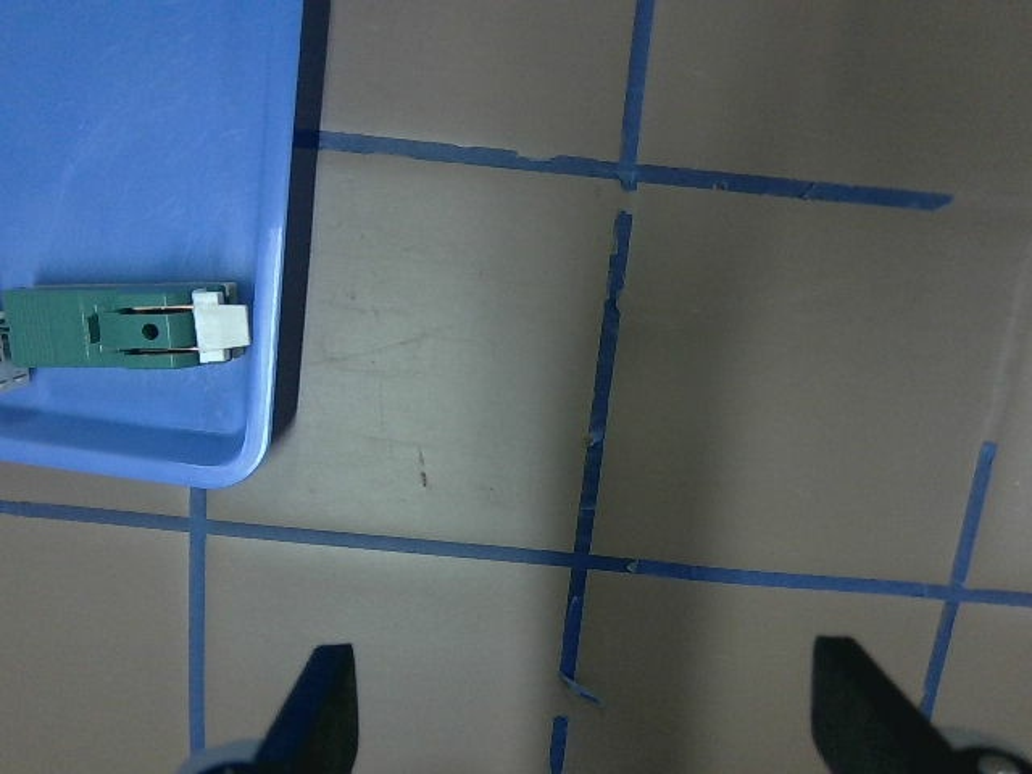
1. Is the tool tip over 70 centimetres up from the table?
no
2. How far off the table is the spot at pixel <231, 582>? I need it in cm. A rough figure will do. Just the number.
0
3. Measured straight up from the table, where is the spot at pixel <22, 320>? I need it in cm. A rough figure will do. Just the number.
3
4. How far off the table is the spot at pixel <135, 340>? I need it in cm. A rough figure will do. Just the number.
4
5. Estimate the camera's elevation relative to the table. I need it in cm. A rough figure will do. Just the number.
44
